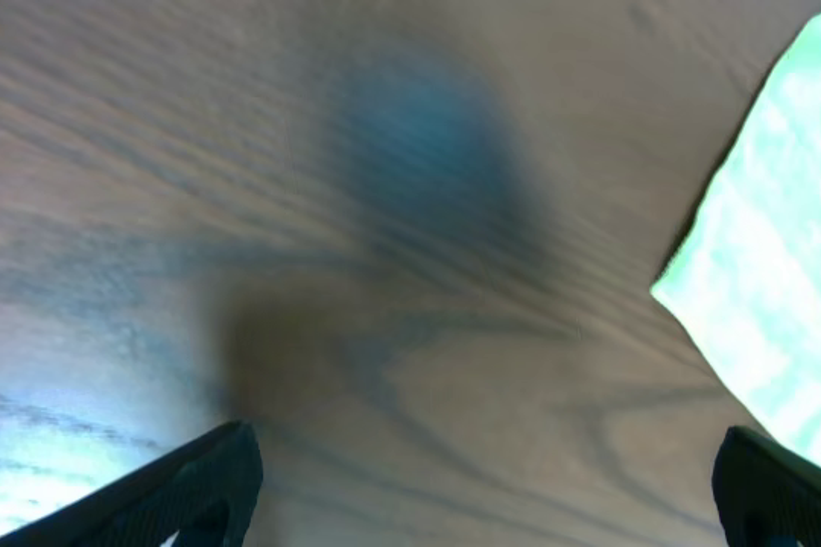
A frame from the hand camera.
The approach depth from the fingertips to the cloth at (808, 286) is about 8 inches.
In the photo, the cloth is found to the right of the gripper.
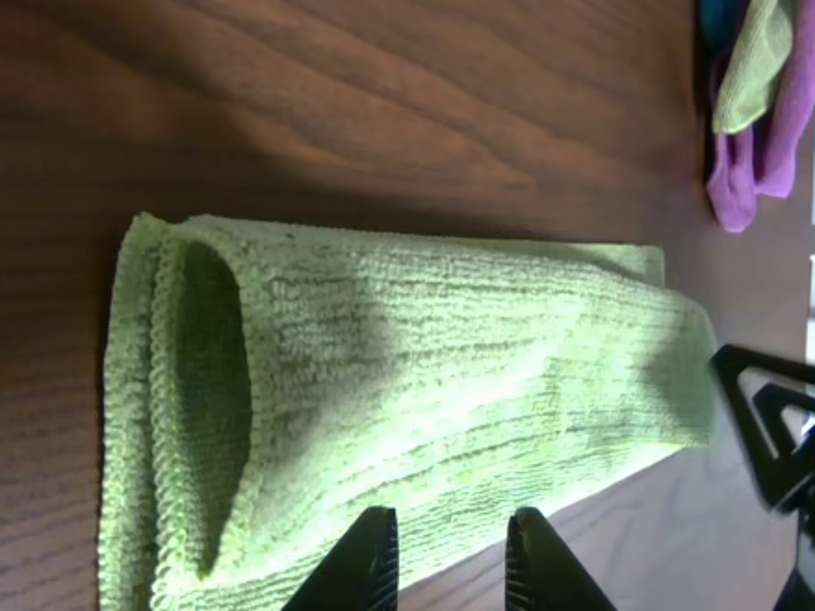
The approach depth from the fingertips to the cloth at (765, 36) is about 13 inches.
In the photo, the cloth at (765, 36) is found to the right of the gripper.
